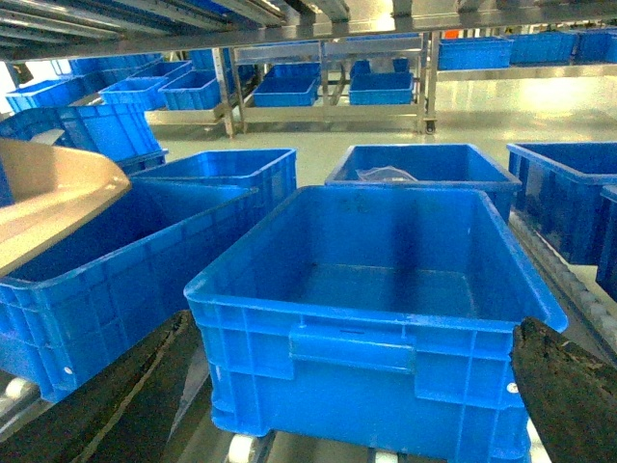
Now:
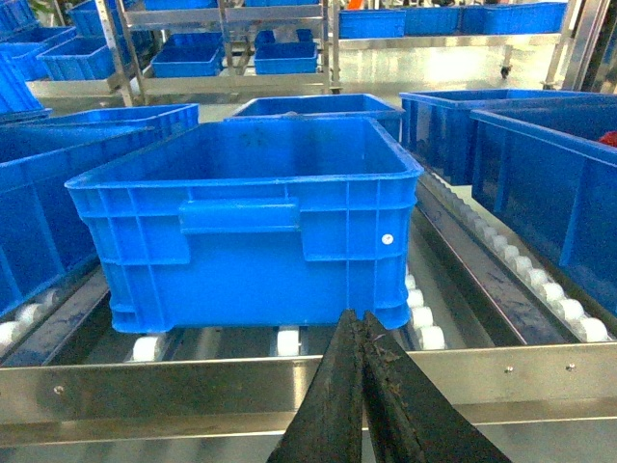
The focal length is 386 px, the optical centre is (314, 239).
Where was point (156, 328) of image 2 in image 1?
[253, 431]
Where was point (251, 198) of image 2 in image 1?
[364, 331]
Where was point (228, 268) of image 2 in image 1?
[331, 390]
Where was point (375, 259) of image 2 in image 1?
[497, 409]
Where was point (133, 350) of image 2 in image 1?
[229, 448]
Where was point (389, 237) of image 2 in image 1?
[516, 386]
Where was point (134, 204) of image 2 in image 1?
[246, 321]
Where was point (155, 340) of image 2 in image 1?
[251, 440]
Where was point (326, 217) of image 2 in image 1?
[445, 359]
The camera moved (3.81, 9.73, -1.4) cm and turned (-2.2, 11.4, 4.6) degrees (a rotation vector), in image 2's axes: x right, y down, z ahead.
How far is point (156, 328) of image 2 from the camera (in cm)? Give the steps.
In image 1: (253, 431)
Lens distortion: small
Without the rotation = (253, 431) rotated by (2.2, -11.4, -4.6) degrees = (189, 429)
Parallax in y = 429 − 328 = 101 px
Pixels from centre = 429 − 239 = 190 px
Depth = (focal length × move down − pixels from centre × move ahead) ÷ parallax = (386 × 9.73 − 190 × (-1.4)) ÷ 101 = (3755.78 − (-266)) ÷ 101 = 4021.78 ÷ 101 = 39.8 cm
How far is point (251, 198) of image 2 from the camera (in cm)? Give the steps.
In image 1: (364, 331)
Lens distortion: small
Without the rotation = (364, 331) rotated by (2.2, -11.4, -4.6) degrees = (293, 314)
Parallax in y = 314 − 198 = 116 px
Pixels from centre = 314 − 239 = 75 px
Depth = (focal length × move down − pixels from centre × move ahead) ÷ parallax = (386 × 9.73 − 75 × (-1.4)) ÷ 116 = (3755.78 − (-105)) ÷ 116 = 3860.78 ÷ 116 = 33.3 cm
